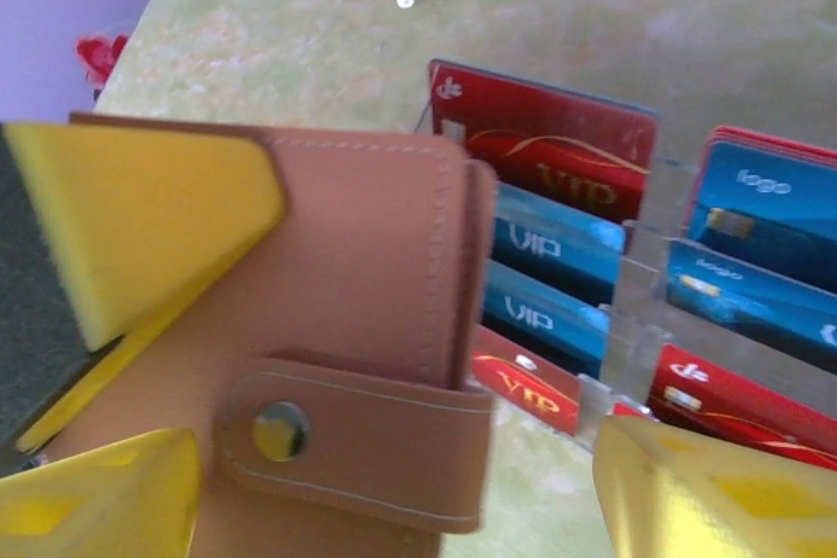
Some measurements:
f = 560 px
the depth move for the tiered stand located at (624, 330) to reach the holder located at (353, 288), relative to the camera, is closer
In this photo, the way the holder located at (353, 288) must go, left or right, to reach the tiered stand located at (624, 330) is right.
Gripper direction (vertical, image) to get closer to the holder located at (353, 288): up.
